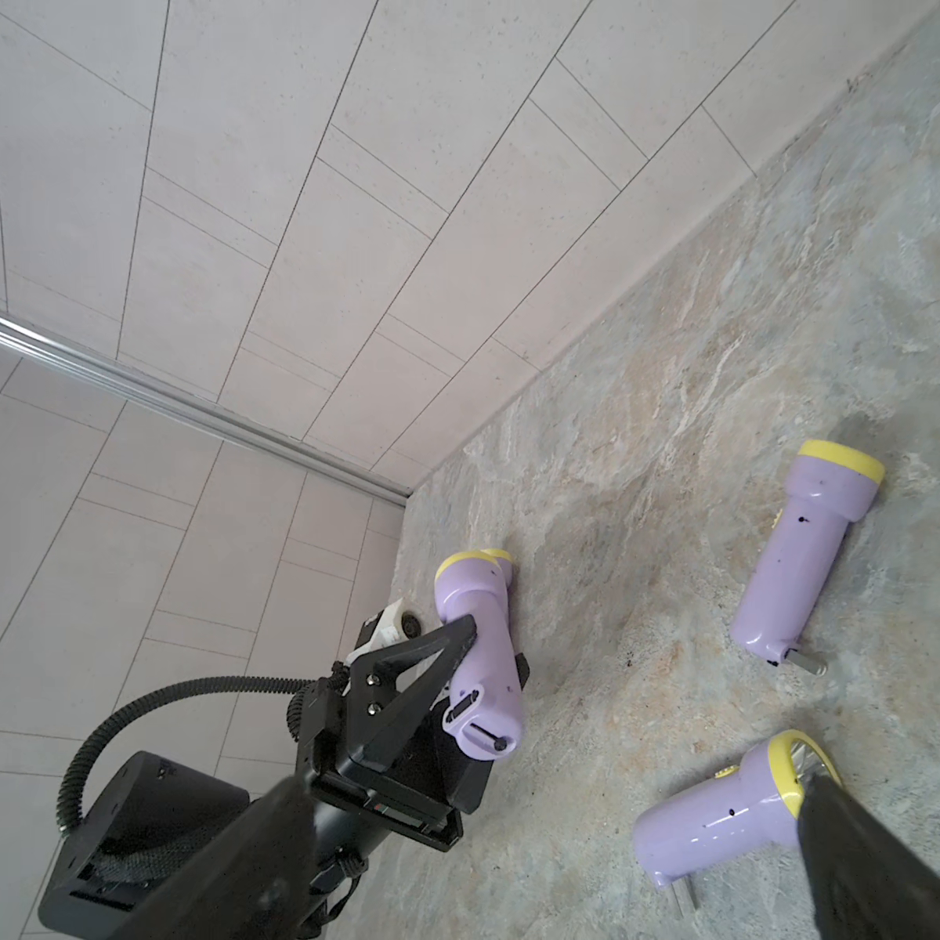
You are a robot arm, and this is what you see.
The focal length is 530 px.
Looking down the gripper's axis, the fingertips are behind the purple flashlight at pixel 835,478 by 204 mm.
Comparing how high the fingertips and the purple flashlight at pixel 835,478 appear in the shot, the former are lower.
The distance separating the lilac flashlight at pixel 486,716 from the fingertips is 177 mm.
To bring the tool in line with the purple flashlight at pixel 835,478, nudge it right.
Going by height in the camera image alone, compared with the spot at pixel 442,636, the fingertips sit lower.
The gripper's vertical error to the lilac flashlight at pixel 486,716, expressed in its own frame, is 119 mm down.
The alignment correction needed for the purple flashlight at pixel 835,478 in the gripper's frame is 157 mm to the right and 33 mm down.
